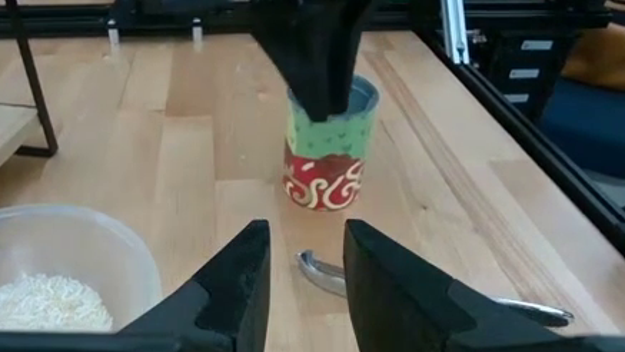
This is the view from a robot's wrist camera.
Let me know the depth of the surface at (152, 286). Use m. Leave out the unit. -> 0.230
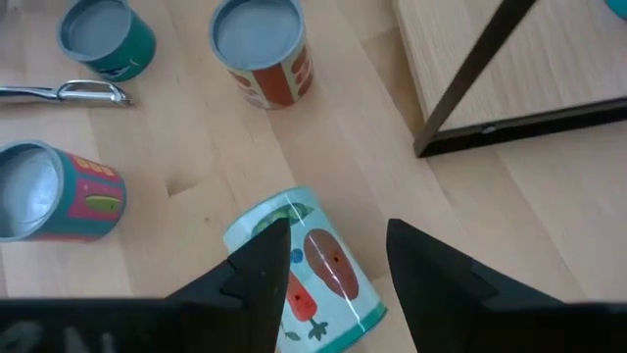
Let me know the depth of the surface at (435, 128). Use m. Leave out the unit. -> 0.177
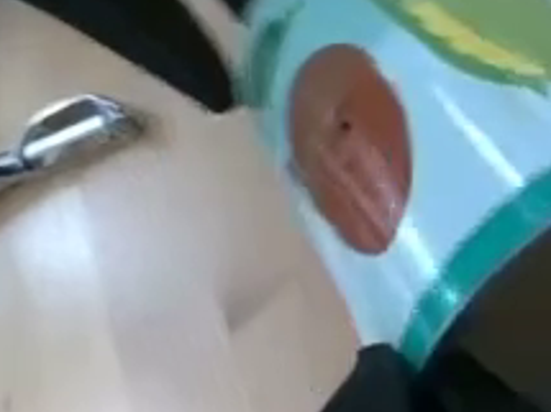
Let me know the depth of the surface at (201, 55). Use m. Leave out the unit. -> 0.170
